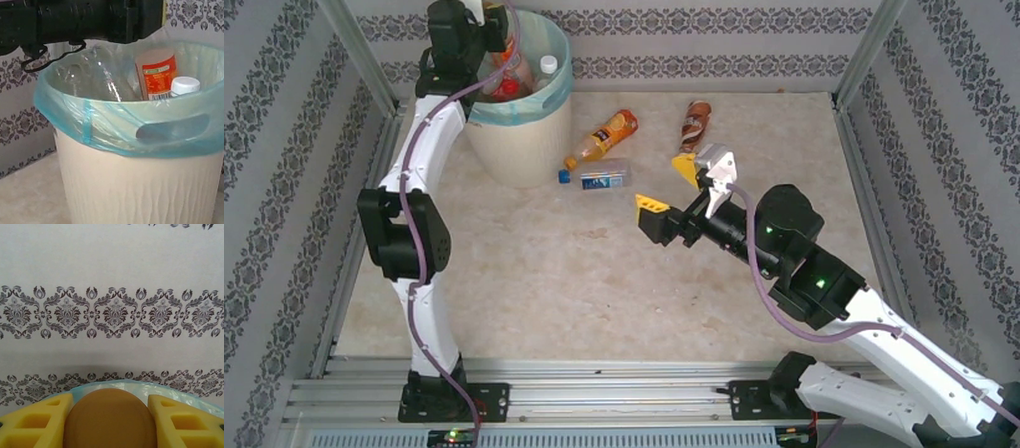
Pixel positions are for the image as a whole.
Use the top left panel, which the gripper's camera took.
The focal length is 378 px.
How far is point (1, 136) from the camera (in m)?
0.907
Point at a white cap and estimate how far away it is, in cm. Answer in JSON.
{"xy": [186, 84], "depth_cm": 42.4}
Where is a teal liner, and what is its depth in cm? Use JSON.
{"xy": [141, 132], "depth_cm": 41.9}
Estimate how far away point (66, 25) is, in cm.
42.3
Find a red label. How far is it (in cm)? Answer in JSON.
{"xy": [159, 73], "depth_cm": 51.6}
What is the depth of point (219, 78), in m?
0.527
